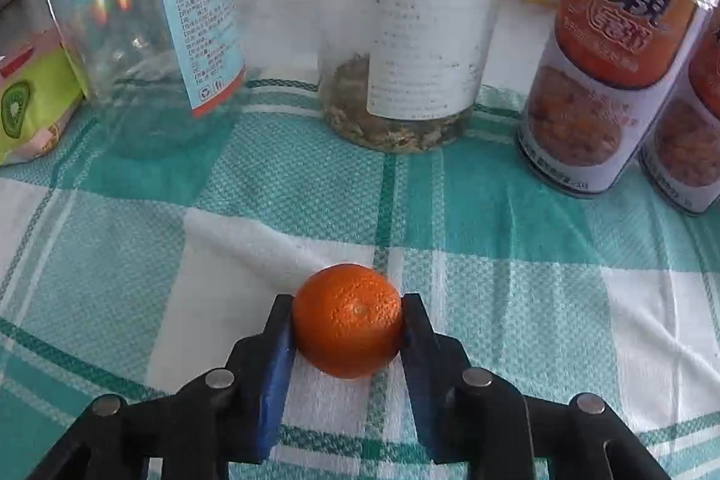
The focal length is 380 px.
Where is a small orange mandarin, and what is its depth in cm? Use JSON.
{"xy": [345, 312], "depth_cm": 10.2}
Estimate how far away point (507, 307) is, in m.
0.128
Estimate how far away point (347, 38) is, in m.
0.143
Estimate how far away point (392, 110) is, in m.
0.154
